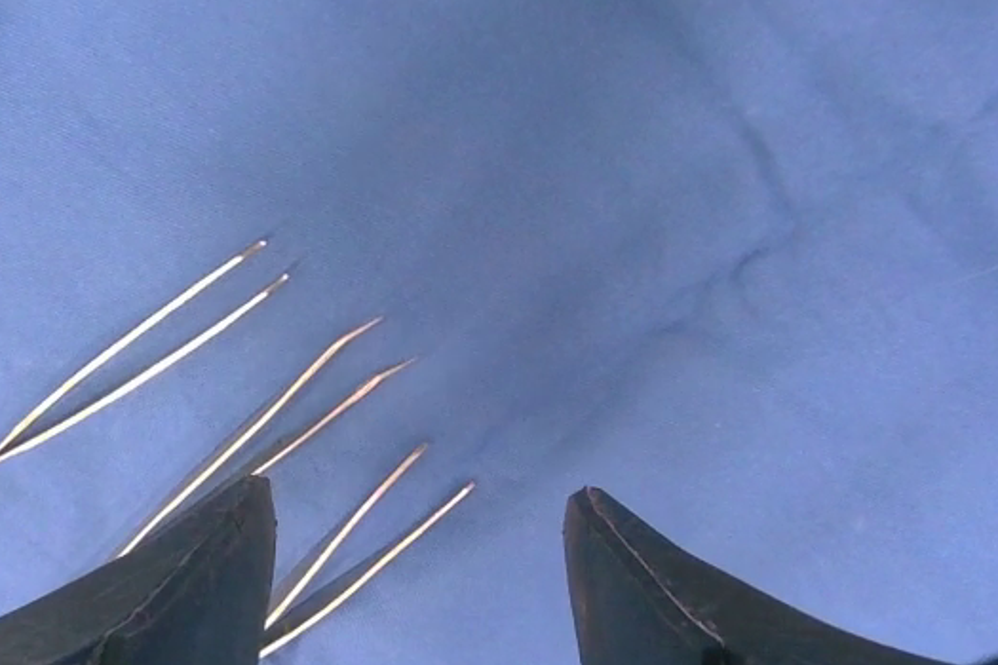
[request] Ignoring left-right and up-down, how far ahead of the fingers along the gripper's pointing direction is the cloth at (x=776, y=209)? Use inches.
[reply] 2.0 inches
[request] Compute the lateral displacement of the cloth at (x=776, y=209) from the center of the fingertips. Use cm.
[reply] 7.1 centimeters right
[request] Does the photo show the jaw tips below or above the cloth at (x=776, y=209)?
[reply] below
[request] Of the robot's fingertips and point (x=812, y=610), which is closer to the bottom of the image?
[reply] point (x=812, y=610)
